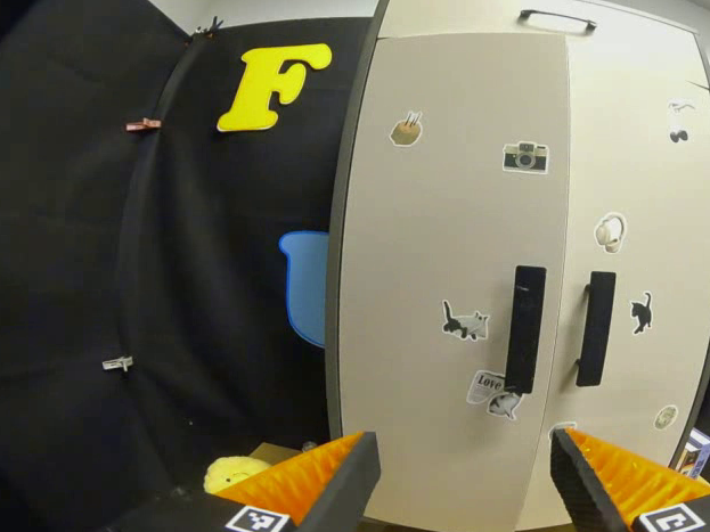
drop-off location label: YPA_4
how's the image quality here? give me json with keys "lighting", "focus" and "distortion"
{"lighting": "indoor, fairly even on the cabinet, dark on the cloth", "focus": "mostly clear, a bit soft", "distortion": "wide-angle curving of straight edges"}
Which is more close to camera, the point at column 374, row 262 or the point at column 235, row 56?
The point at column 374, row 262.
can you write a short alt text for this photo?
robot gripper facing a stickered cabinet
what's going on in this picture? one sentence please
a two-jaw gripper with orange pads is facing a pale cabinet with black handles and stickers, next to a black cloth backdrop with a yellow letter f on it.
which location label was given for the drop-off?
YPA_4
